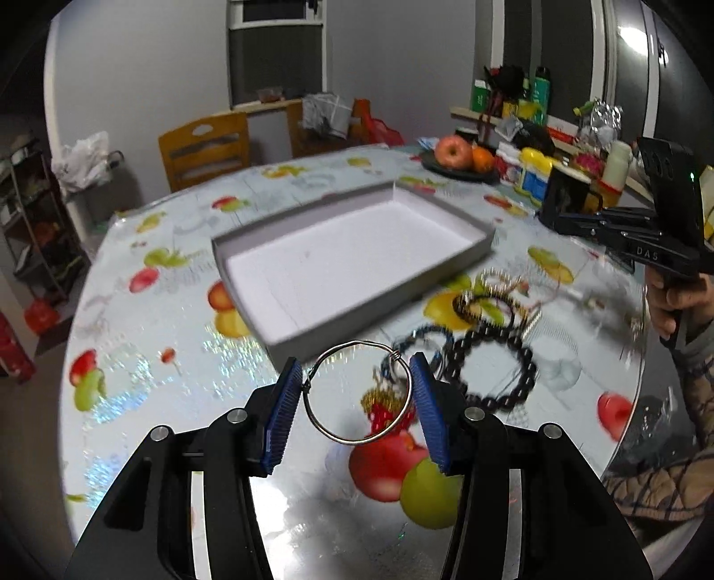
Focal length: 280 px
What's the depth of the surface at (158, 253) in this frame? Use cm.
33.9
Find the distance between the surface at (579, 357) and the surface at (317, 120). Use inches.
50.6
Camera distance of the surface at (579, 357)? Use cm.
20.6
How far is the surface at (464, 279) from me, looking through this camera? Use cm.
29.4
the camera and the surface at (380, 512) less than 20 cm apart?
yes
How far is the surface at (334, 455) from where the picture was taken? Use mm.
159
